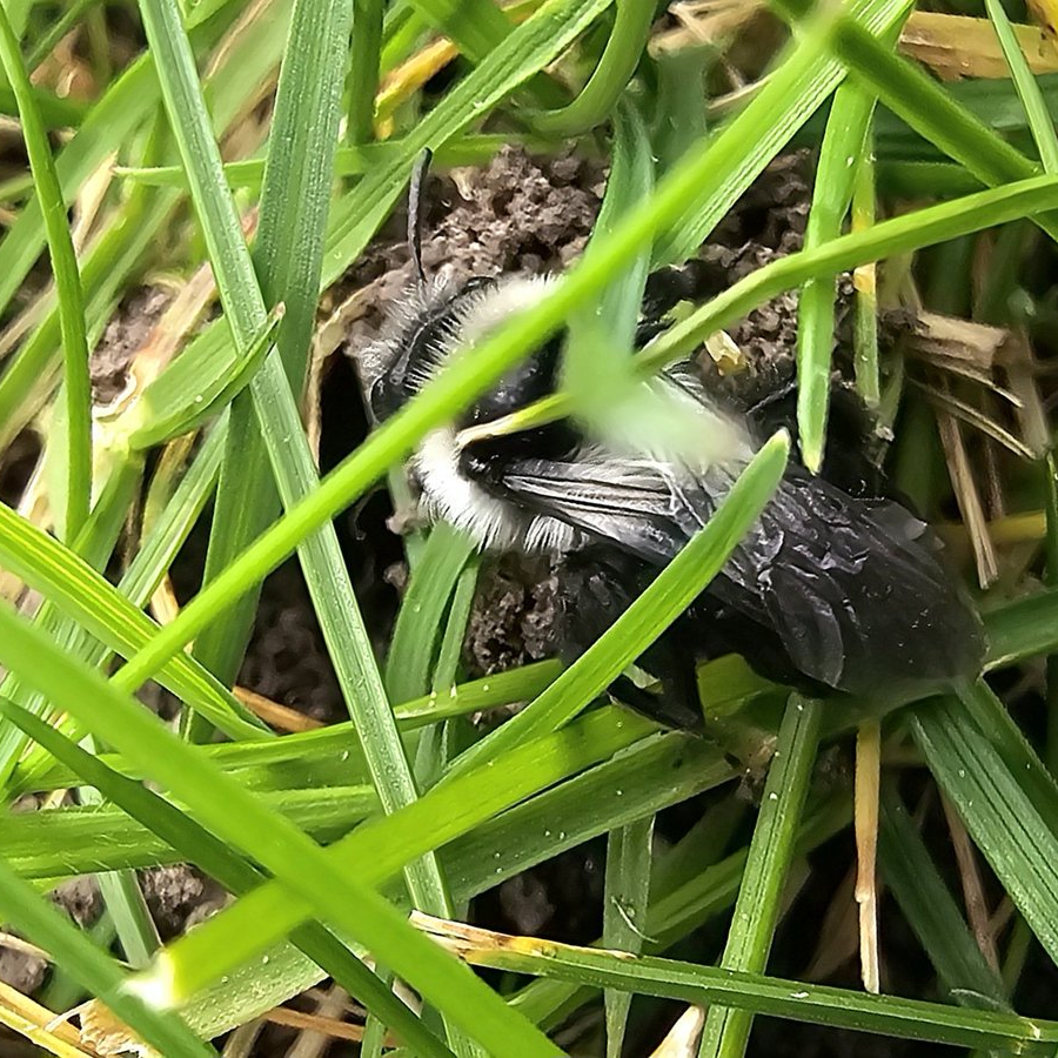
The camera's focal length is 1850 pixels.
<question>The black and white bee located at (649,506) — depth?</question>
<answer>1.6 inches</answer>
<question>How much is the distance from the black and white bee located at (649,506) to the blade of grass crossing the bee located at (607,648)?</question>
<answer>0.2 inches</answer>
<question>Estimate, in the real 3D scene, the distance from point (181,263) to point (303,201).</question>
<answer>0.3 inches</answer>
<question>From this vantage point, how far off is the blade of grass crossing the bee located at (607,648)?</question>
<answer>1.4 inches</answer>
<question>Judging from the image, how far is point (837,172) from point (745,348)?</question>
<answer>0.3 inches</answer>
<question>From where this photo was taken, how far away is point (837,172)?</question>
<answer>1.5 inches</answer>
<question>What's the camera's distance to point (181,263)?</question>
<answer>2.0 inches</answer>
